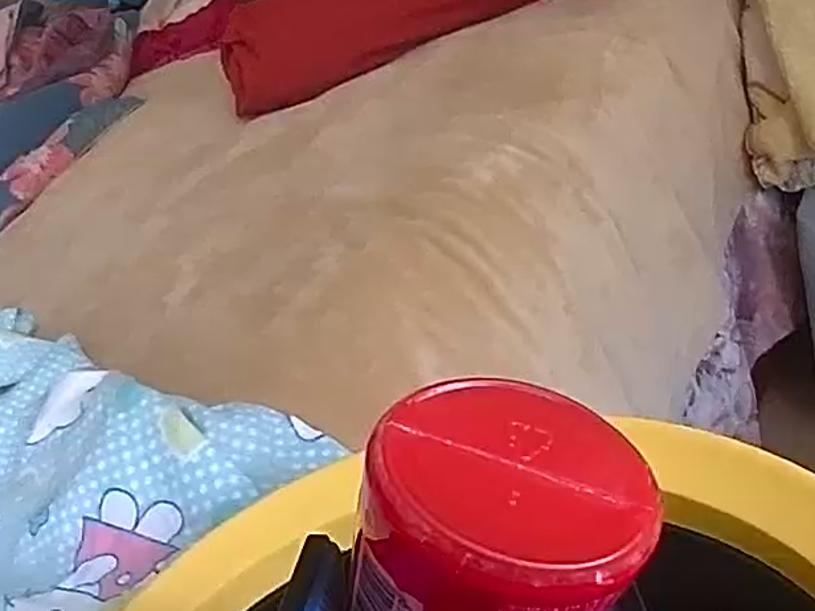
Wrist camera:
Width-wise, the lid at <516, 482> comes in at 3.4 cm.
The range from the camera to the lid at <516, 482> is 8.9 cm.
